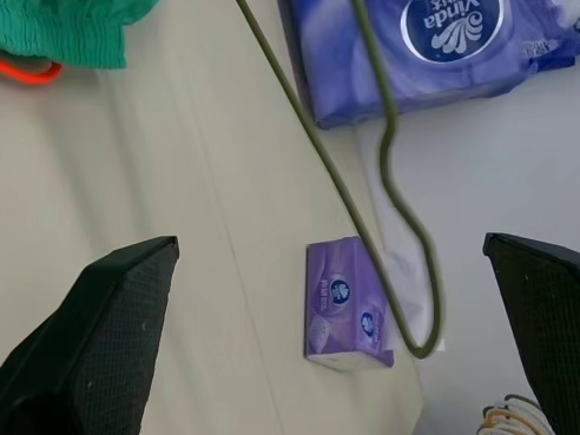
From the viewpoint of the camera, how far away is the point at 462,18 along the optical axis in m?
0.523

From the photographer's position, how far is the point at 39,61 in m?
0.232

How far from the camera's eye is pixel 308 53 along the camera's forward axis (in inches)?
20.61

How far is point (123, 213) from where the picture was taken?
0.266m

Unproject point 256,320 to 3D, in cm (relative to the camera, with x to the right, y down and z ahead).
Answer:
(-2.6, 8.2, 37.4)

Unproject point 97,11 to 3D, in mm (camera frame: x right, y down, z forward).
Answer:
(-104, -111, 246)

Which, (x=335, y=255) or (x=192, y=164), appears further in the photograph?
(x=335, y=255)

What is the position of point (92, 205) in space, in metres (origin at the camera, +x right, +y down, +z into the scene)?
(-0.105, -0.006, 0.247)

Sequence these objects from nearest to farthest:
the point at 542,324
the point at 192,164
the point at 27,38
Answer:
the point at 542,324, the point at 27,38, the point at 192,164

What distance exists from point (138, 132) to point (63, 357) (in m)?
0.248

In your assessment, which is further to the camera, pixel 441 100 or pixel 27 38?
pixel 441 100

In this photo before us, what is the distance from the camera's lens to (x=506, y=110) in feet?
1.989

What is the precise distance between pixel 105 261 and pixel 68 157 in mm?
181

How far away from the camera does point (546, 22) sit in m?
0.558

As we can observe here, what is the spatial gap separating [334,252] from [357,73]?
0.681 feet

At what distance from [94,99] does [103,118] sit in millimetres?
11

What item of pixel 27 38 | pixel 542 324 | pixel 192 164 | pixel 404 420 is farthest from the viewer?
pixel 404 420

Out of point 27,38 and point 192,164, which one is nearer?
point 27,38

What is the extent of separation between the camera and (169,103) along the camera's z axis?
1.068 ft

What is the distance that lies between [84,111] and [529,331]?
242mm

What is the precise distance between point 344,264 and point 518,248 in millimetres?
369

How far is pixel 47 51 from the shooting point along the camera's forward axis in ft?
0.754

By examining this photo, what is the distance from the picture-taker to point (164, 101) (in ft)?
1.049
